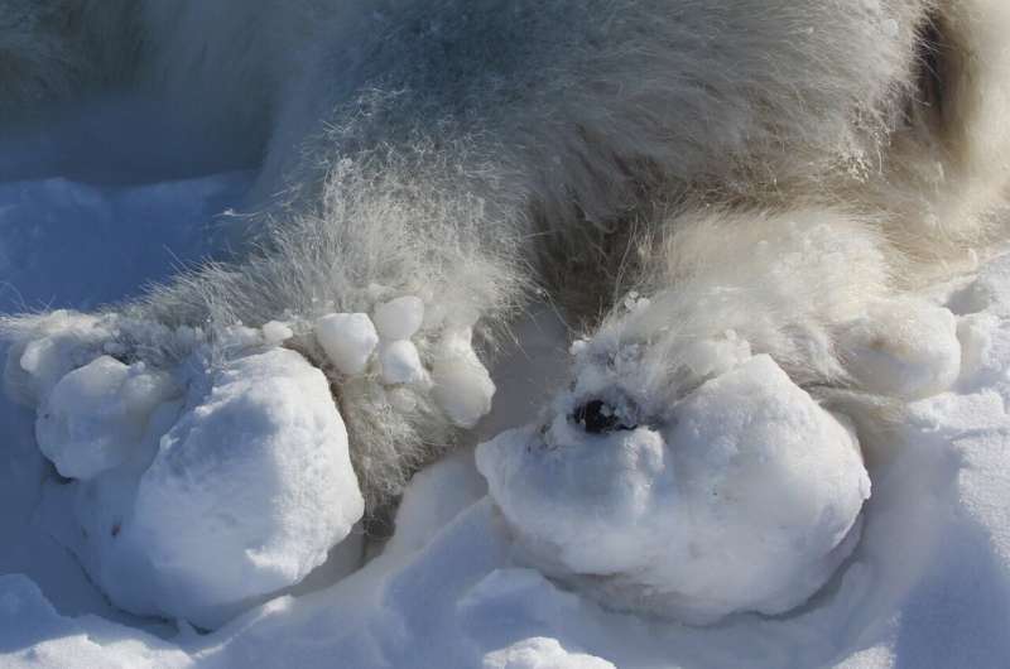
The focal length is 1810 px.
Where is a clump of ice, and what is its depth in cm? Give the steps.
Pixel: (689, 500)
Edges: (500, 508), (867, 489)
Size in the image = sqrt((867 - 500)^2 + (508 - 489)^2) = 367 px
Physical size: about 27.0 cm
Depth = focal length * physical size / size in the image = 1810 * 27.0 / 367 = 133.2 cm
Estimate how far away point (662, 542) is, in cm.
132.2
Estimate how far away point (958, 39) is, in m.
1.528
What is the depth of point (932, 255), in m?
1.638
